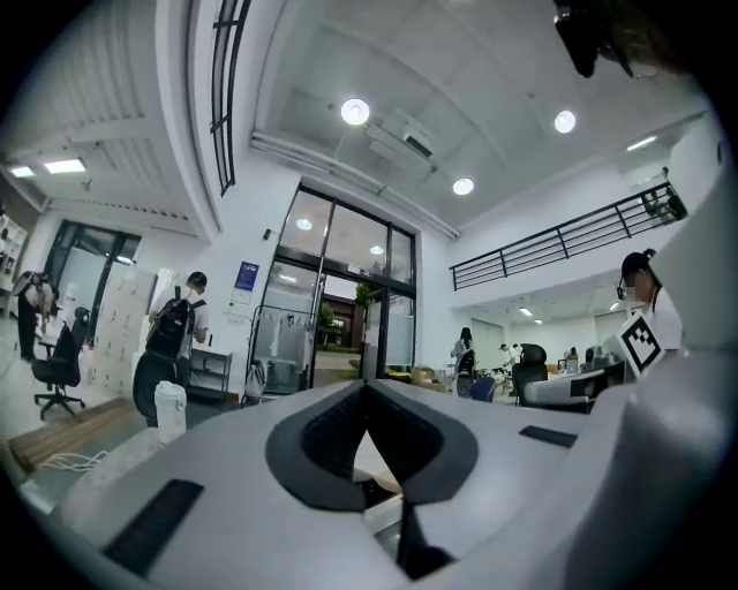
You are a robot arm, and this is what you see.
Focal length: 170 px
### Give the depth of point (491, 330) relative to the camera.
495 centimetres

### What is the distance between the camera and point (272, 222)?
245 centimetres

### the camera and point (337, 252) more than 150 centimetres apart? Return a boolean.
true

